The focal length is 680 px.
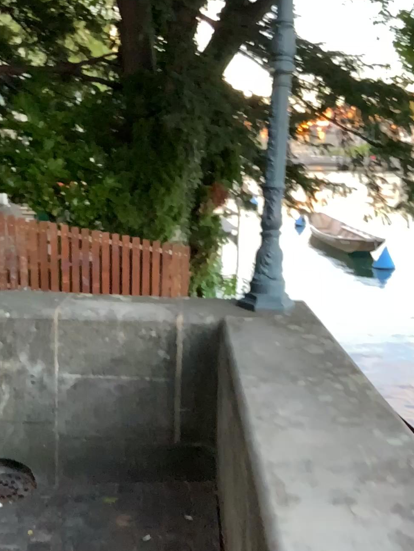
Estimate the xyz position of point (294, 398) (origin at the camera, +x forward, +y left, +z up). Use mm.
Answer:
(2008, -258, -366)

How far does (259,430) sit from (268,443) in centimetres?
9

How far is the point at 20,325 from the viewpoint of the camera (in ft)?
9.78

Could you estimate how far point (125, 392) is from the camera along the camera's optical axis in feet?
9.91

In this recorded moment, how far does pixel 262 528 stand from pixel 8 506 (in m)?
1.83

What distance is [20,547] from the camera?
8.15ft

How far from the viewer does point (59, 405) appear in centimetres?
302

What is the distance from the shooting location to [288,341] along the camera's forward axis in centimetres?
260

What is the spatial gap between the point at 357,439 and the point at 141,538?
1244 mm

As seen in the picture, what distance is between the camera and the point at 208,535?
2.62 meters

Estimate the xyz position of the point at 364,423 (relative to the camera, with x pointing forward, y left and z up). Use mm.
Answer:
(1820, -420, -398)

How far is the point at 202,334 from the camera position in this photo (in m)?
2.94

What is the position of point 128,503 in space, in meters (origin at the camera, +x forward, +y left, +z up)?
(2.87, 0.34, -0.99)

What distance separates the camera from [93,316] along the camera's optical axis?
2989 mm

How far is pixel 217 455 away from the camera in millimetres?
2620
